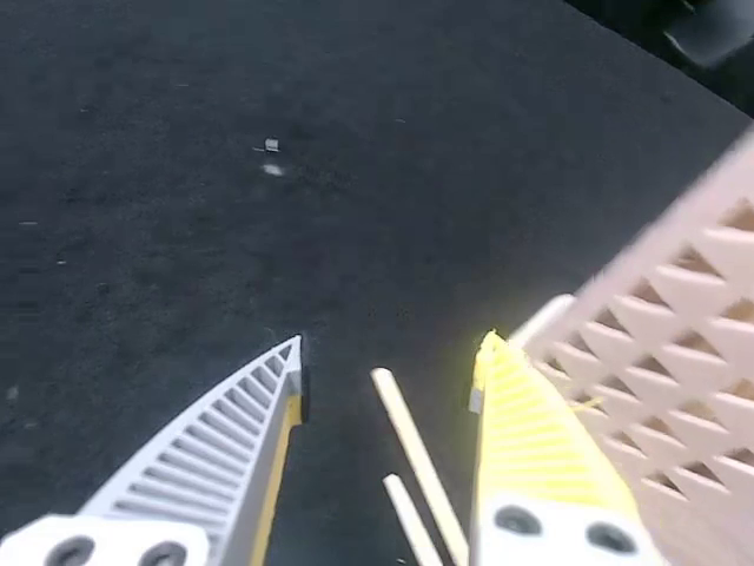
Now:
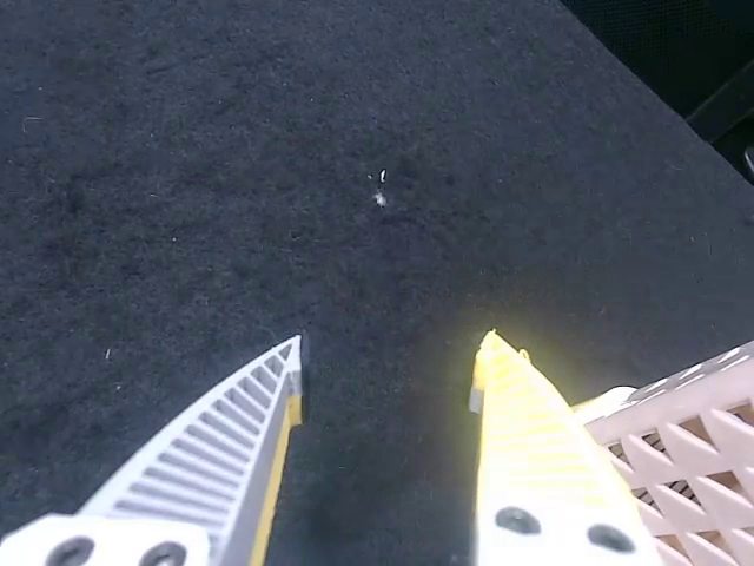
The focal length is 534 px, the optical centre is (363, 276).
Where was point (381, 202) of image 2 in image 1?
[276, 172]
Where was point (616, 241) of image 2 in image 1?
[529, 151]
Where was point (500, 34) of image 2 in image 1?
out of view
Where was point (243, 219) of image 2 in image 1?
[135, 225]
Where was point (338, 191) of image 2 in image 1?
[231, 171]
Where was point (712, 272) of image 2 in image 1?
[632, 159]
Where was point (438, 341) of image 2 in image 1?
[363, 295]
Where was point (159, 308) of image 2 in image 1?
[64, 335]
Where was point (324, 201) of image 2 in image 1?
[218, 185]
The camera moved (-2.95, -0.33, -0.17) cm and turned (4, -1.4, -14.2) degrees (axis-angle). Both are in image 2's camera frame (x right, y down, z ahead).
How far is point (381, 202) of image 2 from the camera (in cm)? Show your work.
In image 1: (276, 172)
Lens distortion: small
Corrected for the turn = (276, 172) rotated by (-4, 1.4, 14.2) degrees = (313, 194)
Disparity in x = 313 − 381 = -68 px
Pixels from centre = 313 − 363 = -50 px
Depth = (focal length × move right − pixels from centre × move ahead) / disparity = (534 × (-2.95) − (-50) × (-0.17)) / (-68) = (-1575.3 − 8.5) / (-68) = -1583.8 / (-68) = 23.3 cm
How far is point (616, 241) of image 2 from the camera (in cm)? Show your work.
In image 1: (529, 151)
Lens distortion: small
Corrected for the turn = (529, 151) rotated by (-4, 1.4, 14.2) degrees = (562, 234)
Disparity in x = 562 − 616 = -54 px
Pixels from centre = 562 − 363 = 199 px
Depth = (focal length × move right − pixels from centre × move ahead) / disparity = (534 × (-2.95) − 199 × (-0.17)) / (-54) = (-1575.3 − (-33.83)) / (-54) = -1541.47 / (-54) = 28.5 cm
